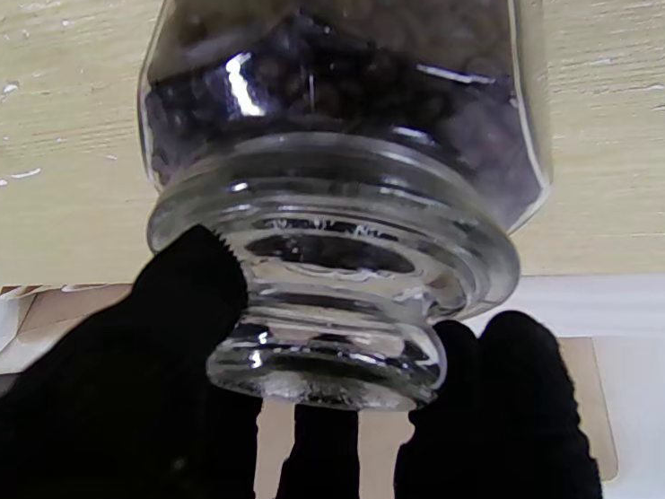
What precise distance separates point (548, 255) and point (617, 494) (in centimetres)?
18.4

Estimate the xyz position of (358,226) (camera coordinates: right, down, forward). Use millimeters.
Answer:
(5, -4, 101)

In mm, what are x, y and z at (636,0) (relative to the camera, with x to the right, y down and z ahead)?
(125, -102, 212)

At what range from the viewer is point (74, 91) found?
0.308 meters

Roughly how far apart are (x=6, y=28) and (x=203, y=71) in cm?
23.8

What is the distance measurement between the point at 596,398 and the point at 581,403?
0.012 m

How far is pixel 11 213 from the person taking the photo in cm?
46.9

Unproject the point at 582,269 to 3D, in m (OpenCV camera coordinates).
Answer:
(0.213, 0.018, 0.426)

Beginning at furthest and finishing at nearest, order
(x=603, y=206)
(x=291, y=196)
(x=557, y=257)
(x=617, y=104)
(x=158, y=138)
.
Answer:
(x=557, y=257)
(x=603, y=206)
(x=617, y=104)
(x=158, y=138)
(x=291, y=196)

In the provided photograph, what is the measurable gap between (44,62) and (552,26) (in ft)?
0.894

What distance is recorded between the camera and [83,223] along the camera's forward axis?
47.4 cm

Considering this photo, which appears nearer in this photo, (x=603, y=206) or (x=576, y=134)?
(x=576, y=134)

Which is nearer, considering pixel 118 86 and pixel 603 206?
pixel 118 86

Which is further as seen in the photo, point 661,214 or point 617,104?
point 661,214

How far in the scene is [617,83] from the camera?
9.91 inches

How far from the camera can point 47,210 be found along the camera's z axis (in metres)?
0.457

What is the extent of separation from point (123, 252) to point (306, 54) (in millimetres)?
487

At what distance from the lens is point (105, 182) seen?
40.2cm

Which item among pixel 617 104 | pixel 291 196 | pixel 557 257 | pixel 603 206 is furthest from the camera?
pixel 557 257

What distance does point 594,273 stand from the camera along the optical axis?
1.404ft

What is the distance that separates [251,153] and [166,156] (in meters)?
0.030

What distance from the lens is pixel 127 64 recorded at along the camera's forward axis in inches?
11.19

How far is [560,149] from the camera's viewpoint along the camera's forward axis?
0.984 ft
